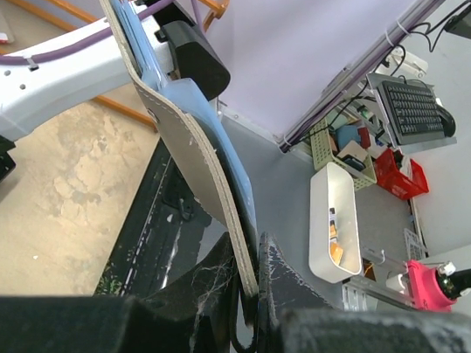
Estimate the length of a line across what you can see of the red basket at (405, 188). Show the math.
Physical size ≈ 54.2 cm
Edge pixels: (377, 160), (426, 192)
Size in the image = √((426 − 377)² + (192 − 160)²) = 59 px
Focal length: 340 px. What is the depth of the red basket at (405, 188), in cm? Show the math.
Distance = focal length × physical size / size in the image = 340 × 54.2 / 59 = 312.3 cm
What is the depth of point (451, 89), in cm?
261.8
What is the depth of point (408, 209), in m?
3.231
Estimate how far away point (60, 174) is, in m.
0.593
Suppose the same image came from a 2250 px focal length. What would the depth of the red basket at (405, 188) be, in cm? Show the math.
Distance = focal length × physical size / size in the image = 2250 × 54.2 / 59 = 2066.9 cm
